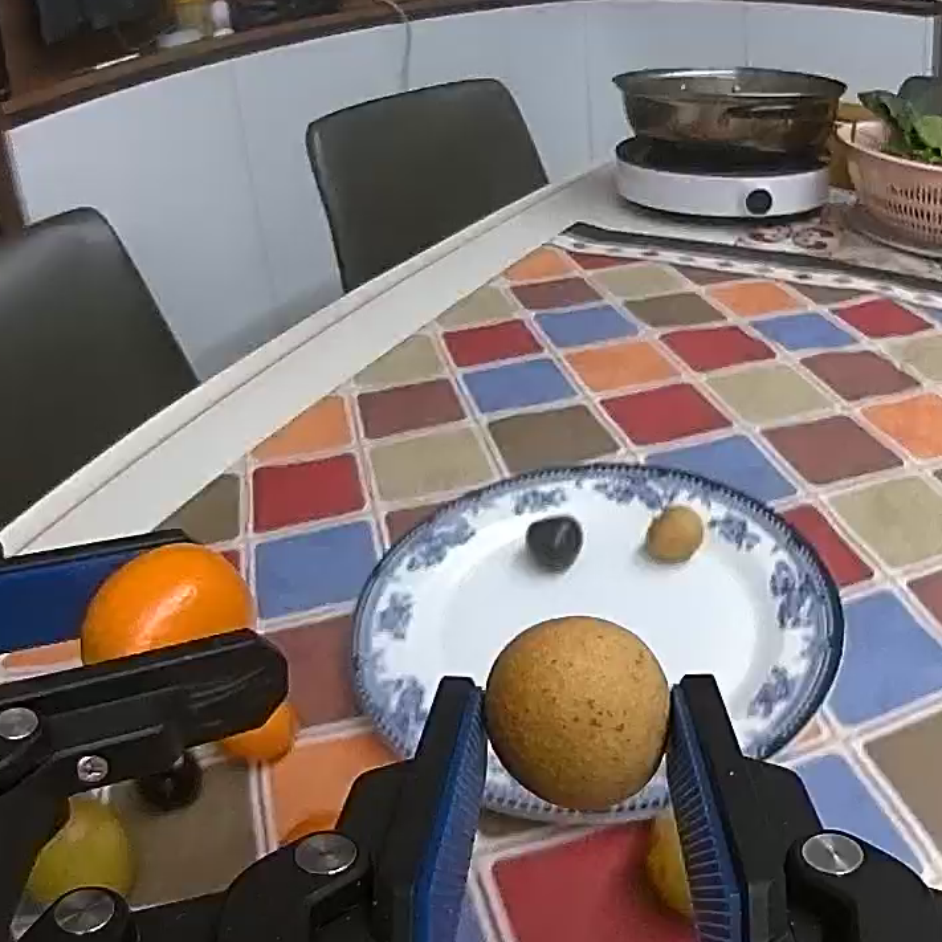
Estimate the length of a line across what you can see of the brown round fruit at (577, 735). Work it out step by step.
Real size ≈ 2.9 cm
Opposite edges: (577, 616), (577, 812)
Size in pixels = 812 − 616 = 196 px
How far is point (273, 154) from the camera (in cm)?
116.4
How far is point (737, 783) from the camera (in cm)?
8.8
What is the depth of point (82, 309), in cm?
80.2
